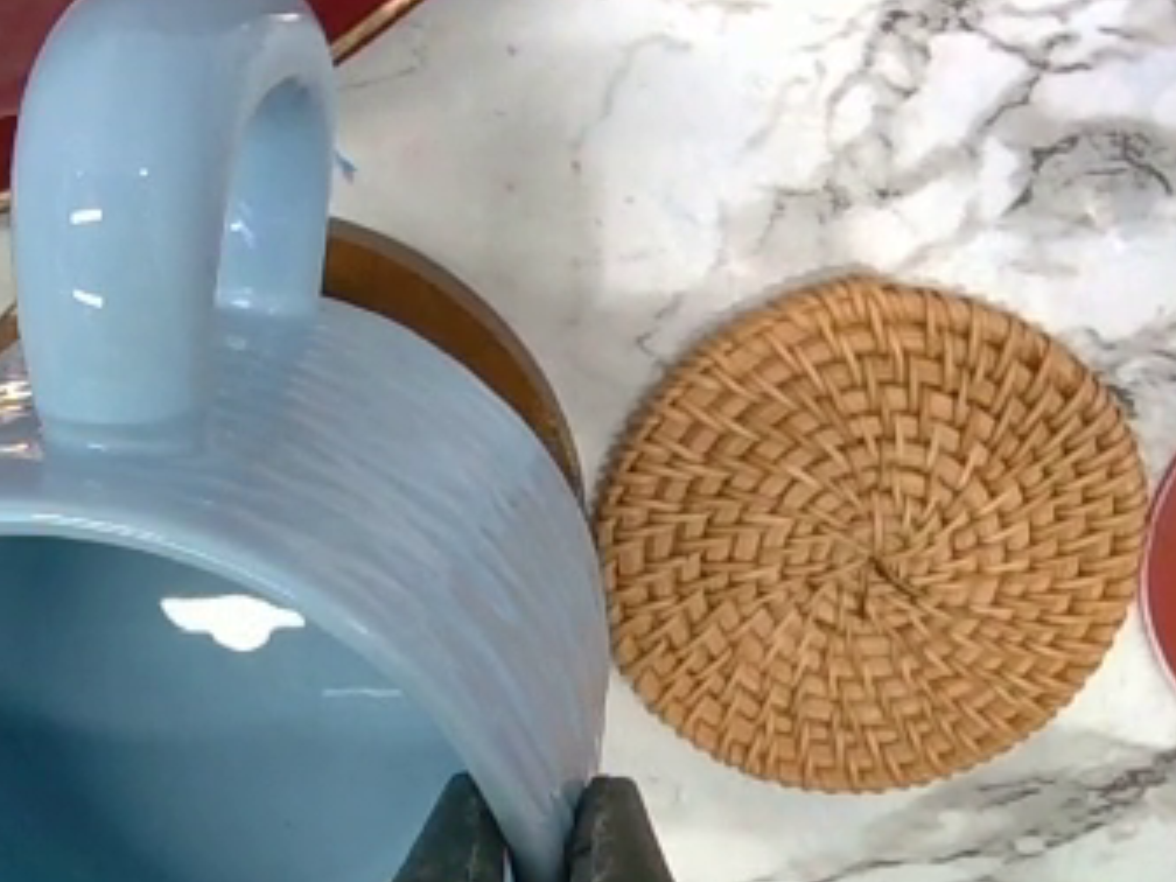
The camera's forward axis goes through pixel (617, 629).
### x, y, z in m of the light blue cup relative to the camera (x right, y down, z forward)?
-0.068, 0.010, 0.175

